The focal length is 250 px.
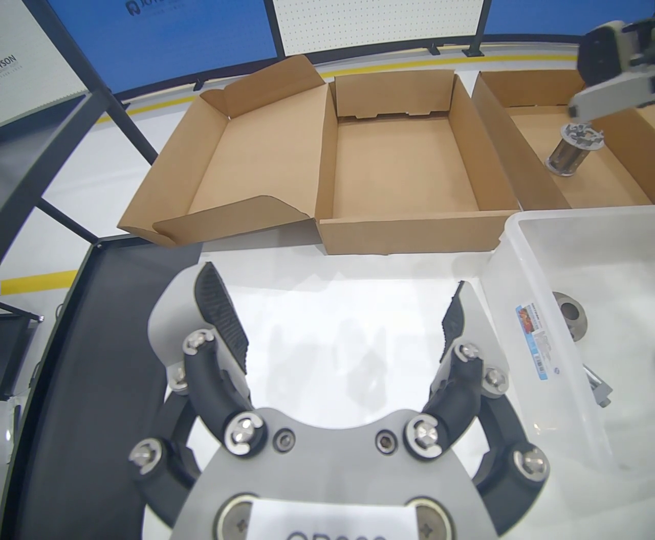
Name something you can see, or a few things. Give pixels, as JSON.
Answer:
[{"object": "clear plastic bin", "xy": [511, 246]}]

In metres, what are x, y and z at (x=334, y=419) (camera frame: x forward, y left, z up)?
(0.233, -0.012, -0.142)

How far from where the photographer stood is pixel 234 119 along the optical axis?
0.433 metres

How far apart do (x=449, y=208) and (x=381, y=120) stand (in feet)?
0.721

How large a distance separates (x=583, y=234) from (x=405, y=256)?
0.169 m

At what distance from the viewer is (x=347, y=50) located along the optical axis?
5.124ft

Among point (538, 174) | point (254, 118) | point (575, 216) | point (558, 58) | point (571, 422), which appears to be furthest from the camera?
point (558, 58)

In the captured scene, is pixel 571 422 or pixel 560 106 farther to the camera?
pixel 560 106

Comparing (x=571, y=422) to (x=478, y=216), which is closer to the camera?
(x=571, y=422)

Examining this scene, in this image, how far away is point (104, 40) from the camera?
149.0cm

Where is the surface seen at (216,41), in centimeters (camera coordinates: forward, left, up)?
(156.0, 73.1, 158.2)

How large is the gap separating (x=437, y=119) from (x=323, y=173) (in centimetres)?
25.9

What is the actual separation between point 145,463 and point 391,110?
0.508 meters

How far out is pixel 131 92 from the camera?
177.9 centimetres

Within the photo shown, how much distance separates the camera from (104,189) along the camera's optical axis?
117.9cm

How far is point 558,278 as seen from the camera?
0.270m

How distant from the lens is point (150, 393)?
437mm

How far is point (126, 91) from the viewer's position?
177.4 cm
